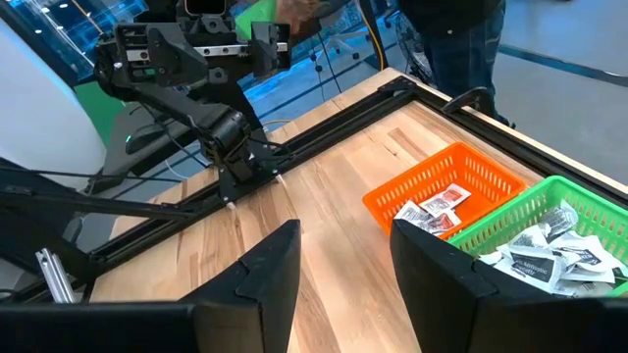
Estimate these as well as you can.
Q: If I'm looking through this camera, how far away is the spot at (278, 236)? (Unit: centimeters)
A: 9.0 cm
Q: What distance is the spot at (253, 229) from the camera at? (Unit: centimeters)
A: 54.0 cm
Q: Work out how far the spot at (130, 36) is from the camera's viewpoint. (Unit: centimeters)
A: 29.8 cm
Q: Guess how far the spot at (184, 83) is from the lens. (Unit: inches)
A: 12.0 in
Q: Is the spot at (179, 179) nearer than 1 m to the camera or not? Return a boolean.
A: true
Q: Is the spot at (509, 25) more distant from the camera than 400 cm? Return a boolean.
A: false
